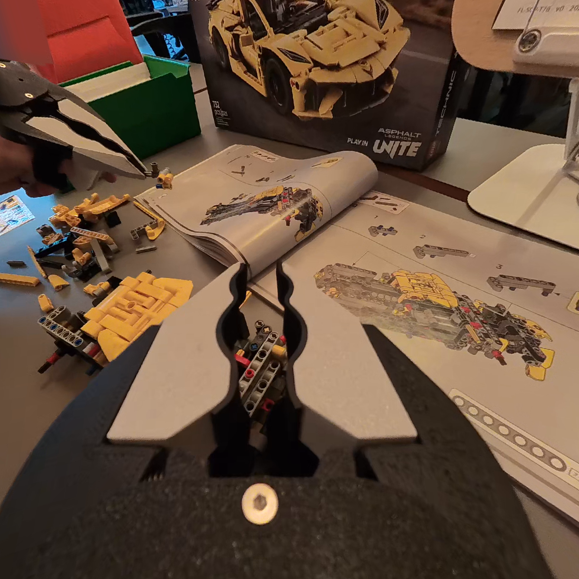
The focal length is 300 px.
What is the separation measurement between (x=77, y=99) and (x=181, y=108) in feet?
0.761

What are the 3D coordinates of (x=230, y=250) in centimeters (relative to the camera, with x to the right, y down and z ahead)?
(-5.4, -3.4, 25.8)

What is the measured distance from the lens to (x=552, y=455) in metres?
0.170

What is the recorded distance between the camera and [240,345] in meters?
0.219

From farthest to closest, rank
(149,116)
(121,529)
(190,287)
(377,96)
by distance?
(149,116)
(377,96)
(190,287)
(121,529)

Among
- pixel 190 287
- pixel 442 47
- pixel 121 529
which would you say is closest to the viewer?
pixel 121 529

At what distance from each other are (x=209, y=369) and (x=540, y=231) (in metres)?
0.323

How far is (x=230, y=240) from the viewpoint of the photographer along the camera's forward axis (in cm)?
26.5

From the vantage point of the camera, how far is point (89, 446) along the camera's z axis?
0.057 metres

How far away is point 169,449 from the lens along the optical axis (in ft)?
0.195

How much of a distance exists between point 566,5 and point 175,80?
467 mm

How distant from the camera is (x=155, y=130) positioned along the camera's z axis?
49.1 cm

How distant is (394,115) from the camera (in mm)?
352

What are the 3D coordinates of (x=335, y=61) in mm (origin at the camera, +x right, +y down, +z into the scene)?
(49, -261, 357)

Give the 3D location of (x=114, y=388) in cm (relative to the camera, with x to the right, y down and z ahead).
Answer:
(-4.4, 2.5, 7.0)

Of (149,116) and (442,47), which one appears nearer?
(442,47)

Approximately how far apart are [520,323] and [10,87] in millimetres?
465

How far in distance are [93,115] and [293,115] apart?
257 millimetres

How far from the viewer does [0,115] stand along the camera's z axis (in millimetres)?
241

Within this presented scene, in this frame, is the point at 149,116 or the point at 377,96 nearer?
the point at 377,96

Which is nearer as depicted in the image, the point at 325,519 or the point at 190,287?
the point at 325,519

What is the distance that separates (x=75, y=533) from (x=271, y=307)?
8.64 inches

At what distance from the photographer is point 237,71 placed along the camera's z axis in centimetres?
45.0
